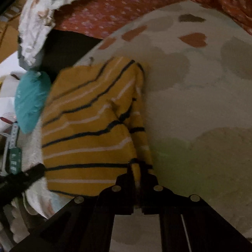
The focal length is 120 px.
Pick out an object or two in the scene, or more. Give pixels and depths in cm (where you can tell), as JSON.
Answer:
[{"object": "garment", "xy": [90, 124], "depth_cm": 14.7}, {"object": "white patterned pillow", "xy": [36, 29]}, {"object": "teal cushion", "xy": [32, 100]}]

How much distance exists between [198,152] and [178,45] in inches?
7.73

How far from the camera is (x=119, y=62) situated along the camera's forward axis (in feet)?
0.523

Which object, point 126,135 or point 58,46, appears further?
point 58,46

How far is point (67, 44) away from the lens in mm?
405

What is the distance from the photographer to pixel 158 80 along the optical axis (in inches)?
6.82

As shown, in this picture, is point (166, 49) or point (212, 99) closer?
point (212, 99)

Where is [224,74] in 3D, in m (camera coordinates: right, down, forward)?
(0.136, -0.076, 0.112)

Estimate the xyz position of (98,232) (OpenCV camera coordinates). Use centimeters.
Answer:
(-1.6, 5.4, 4.2)

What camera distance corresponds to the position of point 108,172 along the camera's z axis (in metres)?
0.125

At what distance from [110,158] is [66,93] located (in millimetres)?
139

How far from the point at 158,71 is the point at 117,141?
134 mm

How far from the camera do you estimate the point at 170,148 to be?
12.9 centimetres

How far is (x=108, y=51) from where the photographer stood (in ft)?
1.016

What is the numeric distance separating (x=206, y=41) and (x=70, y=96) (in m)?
0.263

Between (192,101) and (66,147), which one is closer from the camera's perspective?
(192,101)

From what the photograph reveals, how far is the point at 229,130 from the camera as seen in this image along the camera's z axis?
0.094 meters

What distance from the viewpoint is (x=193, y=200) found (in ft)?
0.188
